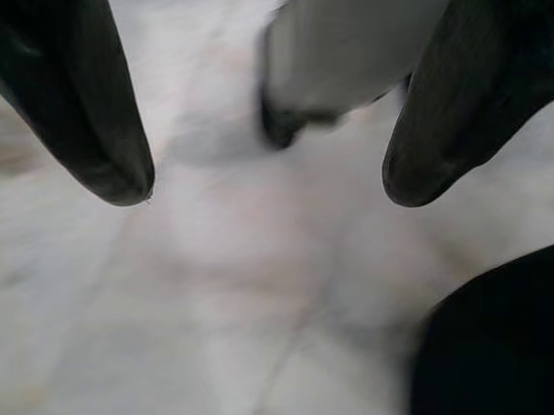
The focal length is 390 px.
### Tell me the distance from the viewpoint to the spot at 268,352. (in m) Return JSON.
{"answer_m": 0.606}

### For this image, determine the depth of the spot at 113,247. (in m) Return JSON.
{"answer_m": 0.580}

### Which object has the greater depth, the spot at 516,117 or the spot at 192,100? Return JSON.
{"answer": "spot at 192,100"}

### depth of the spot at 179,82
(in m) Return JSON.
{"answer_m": 0.591}

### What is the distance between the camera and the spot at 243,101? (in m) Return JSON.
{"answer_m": 0.602}

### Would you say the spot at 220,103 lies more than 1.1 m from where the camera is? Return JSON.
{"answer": false}

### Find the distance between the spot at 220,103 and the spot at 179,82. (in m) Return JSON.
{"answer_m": 0.070}

